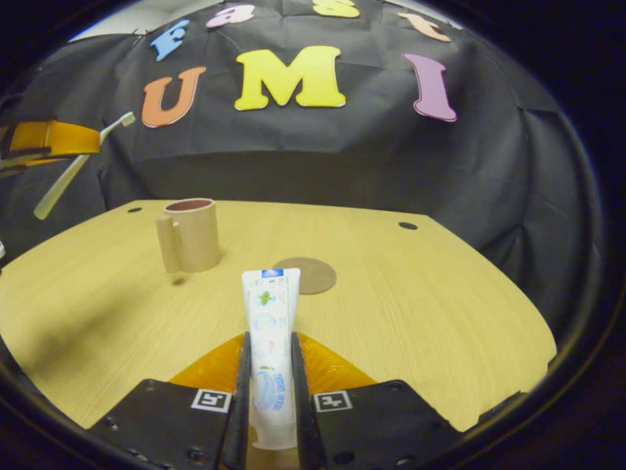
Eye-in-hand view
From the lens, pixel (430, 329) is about 7.8 inches away.
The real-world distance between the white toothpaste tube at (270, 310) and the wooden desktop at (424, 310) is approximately 8.0 inches.
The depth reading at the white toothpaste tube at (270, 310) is 4.9 inches.
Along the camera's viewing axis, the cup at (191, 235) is 9.9 inches out.
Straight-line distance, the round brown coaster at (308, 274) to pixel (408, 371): 7.5 inches.
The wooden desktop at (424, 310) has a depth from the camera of 9.1 inches.
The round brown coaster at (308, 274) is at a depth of 11.5 inches.
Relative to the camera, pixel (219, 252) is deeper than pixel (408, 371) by 6.3 inches.
